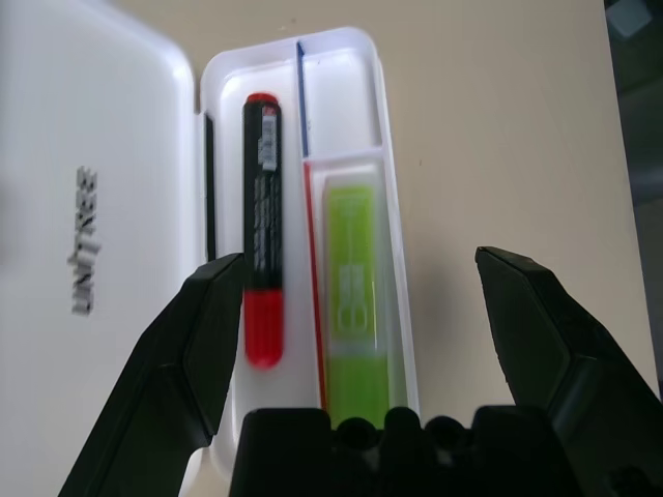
Prompt: Can you estimate how wide the red-capped black marker actually is? In cm, please. Number only.
Response: 1.6

Prompt: How far does the red-capped black marker extend at its longest? In cm, please. Number only.
Response: 12.5

Prompt: What's the depth of the case in this frame? In cm, please. Number only.
Response: 16.0

